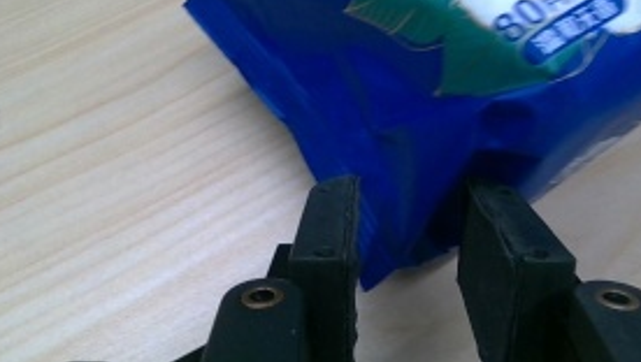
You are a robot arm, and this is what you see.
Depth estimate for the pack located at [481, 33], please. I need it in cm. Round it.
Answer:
10 cm
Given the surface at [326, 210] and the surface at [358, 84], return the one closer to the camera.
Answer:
the surface at [326, 210]
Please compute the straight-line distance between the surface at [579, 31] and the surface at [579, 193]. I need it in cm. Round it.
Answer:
7 cm
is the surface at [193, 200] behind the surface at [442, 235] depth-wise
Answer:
yes
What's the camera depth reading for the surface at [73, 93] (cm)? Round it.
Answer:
20 cm
